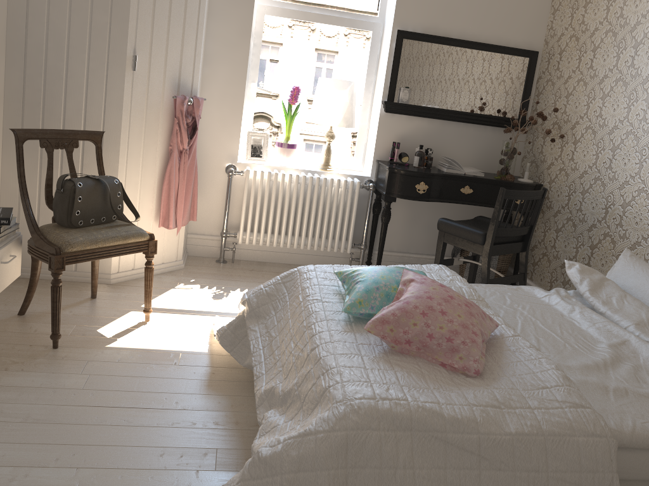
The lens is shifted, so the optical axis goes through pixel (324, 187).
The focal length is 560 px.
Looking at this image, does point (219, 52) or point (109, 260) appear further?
point (219, 52)

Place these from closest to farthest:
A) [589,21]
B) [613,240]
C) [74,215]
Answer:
[74,215]
[613,240]
[589,21]

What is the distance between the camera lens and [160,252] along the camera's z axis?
137 inches

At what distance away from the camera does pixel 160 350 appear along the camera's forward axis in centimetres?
253

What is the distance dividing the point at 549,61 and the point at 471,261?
157 cm

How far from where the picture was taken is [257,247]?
13.1ft

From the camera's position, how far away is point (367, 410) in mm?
1345

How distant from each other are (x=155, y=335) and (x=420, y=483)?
1.72m

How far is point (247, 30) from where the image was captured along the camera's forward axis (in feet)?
12.2

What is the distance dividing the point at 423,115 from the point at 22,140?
2.53 m

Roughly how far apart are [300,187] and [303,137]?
0.46m

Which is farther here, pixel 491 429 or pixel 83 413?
pixel 83 413

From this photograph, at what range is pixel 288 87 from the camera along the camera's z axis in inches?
160

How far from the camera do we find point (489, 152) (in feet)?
13.5

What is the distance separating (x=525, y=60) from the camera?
4023mm

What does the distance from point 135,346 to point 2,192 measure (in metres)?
1.26

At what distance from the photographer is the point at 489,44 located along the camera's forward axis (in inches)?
155

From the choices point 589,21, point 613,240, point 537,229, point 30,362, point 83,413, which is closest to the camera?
point 83,413

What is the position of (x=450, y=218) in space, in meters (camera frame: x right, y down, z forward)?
(0.94, 0.23, 4.17)

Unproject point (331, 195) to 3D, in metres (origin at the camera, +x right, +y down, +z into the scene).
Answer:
(0.05, 0.06, 3.83)

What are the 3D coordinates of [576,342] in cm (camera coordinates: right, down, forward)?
(90, 56, 200)

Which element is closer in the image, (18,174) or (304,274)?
(304,274)

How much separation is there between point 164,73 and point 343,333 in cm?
211
